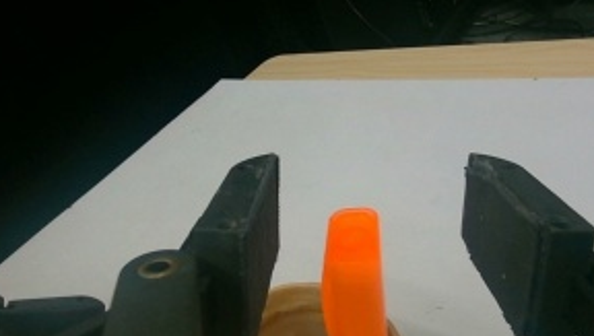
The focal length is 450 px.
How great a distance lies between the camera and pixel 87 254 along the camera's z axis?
401 millimetres

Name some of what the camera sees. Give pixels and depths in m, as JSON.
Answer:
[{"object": "orange stick", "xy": [355, 304], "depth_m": 0.111}]

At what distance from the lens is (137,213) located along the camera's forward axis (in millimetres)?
423

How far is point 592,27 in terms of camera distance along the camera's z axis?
1.366m

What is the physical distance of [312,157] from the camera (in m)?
0.377

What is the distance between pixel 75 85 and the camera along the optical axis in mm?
1079

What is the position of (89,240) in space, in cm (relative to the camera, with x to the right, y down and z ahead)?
(-18.6, 6.5, 41.8)

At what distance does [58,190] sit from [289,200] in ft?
2.817

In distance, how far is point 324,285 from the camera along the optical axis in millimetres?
116

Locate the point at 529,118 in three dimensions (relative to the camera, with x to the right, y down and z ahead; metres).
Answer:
(0.164, -0.035, 0.303)

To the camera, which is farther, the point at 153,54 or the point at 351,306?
the point at 153,54

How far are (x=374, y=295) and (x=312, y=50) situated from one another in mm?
1513

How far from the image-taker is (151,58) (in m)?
1.247

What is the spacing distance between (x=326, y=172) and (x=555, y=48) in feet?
0.796

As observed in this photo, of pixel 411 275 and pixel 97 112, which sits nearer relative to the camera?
pixel 411 275

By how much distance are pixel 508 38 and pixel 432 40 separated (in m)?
0.262

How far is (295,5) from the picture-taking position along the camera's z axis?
1499 millimetres

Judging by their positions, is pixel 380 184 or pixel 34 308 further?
pixel 380 184
